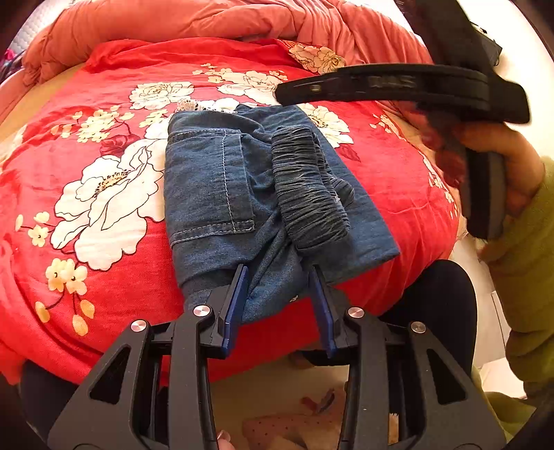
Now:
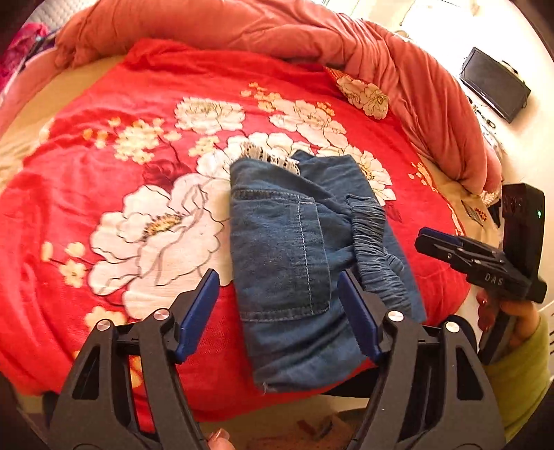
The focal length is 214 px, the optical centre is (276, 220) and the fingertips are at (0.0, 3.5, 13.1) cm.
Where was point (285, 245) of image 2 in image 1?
[206, 168]
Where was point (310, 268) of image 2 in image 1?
[228, 183]
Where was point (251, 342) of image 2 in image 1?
[178, 266]
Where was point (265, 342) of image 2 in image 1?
[187, 264]
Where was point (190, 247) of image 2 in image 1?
[132, 194]
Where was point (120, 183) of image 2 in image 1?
[80, 159]
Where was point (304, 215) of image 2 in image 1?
[228, 143]
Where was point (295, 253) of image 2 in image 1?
[215, 172]
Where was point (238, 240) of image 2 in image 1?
[168, 175]
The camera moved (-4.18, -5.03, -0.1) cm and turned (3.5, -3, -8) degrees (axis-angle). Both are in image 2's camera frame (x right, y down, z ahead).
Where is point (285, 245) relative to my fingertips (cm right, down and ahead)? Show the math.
Same point in image 1: (206, 168)
Lens distortion: small
Corrected for the turn = (206, 168) rotated by (-3.5, 3, 8) degrees = (226, 174)
Shift in y = 174 − 245 = -71 px
Pixels from centre = 174 − 220 = -46 px
Depth = (focal length × move down − pixels from centre × move ahead) / shift = (214 × (-5.03) − (-46) × (-0.1)) / (-71) = (-1076.42 − 4.6) / (-71) = -1081.02 / (-71) = 15.2 cm
Right of the camera = (x − centre x) × depth / focal length = (285 − 276) × 15.2 / 214 = 0.6 cm
Down from the camera = (y − centre y) × depth / focal length = (245 − 220) × 15.2 / 214 = 1.8 cm
From the fingertips = (right, down, depth) − fingertips = (0.6, 1.8, 15.2) − (0.0, 3.5, 13.1) = (0.6, -1.7, 2.1) cm
If I closed now, would that point be between the fingertips? no
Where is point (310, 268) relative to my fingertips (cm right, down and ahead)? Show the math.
Same point in image 1: (228, 183)
Lens distortion: small
Corrected for the turn = (228, 183) rotated by (-3.5, 3, 8) degrees = (245, 191)
Shift in y = 191 − 268 = -77 px
Pixels from centre = 191 − 220 = -29 px
Depth = (focal length × move down − pixels from centre × move ahead) / shift = (214 × (-5.03) − (-29) × (-0.1)) / (-77) = (-1076.42 − 2.9) / (-77) = -1079.32 / (-77) = 14.0 cm
Right of the camera = (x − centre x) × depth / focal length = (310 − 276) × 14.0 / 214 = 2.2 cm
Down from the camera = (y − centre y) × depth / focal length = (268 − 220) × 14.0 / 214 = 3.1 cm
From the fingertips = (right, down, depth) − fingertips = (2.2, 3.1, 14.0) − (0.0, 3.5, 13.1) = (2.2, -0.4, 0.9) cm
If I closed now, would that point be between the fingertips? maybe
